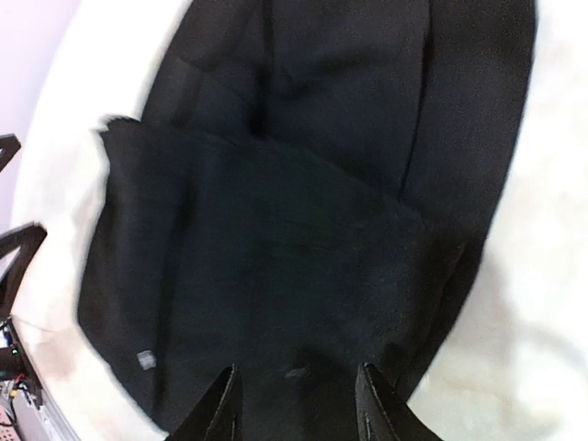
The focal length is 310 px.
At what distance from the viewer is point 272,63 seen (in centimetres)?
17.1

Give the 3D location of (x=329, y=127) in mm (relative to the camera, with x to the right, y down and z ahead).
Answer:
(16, -43, 144)

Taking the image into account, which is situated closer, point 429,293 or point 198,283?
point 429,293

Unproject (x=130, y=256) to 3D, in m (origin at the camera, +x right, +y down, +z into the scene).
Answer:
(-0.100, 0.023, 0.172)

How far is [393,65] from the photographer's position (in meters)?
0.125

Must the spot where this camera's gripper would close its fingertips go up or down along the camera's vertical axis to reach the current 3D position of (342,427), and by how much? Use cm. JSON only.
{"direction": "down", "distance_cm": 4.9}

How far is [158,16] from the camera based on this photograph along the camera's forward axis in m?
0.267

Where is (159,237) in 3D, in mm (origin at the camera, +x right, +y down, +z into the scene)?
(-76, 10, 164)

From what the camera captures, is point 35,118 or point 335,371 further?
point 35,118

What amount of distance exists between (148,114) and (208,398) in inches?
8.38

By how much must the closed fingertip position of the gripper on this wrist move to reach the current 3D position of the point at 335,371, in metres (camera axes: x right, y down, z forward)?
(0.017, 0.017, 0.038)

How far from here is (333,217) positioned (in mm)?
130

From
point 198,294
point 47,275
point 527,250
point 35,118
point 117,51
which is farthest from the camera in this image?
point 35,118

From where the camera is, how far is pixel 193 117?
0.183 m

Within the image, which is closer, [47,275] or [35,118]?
[47,275]

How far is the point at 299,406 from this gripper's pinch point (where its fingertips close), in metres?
0.058

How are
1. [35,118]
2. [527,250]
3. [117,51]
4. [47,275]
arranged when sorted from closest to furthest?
1. [527,250]
2. [117,51]
3. [47,275]
4. [35,118]

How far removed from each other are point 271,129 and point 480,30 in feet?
0.404

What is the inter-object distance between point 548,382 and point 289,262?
0.145 meters

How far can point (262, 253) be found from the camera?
0.141 m

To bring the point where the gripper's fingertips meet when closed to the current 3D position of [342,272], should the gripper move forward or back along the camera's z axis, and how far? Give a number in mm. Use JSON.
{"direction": "forward", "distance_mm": 38}

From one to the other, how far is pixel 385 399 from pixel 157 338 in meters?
0.144

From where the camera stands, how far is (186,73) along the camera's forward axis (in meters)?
0.197

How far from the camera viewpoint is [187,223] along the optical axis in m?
0.160

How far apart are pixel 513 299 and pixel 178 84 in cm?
24.2

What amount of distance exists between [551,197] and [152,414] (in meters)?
0.274

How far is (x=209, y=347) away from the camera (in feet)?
0.497
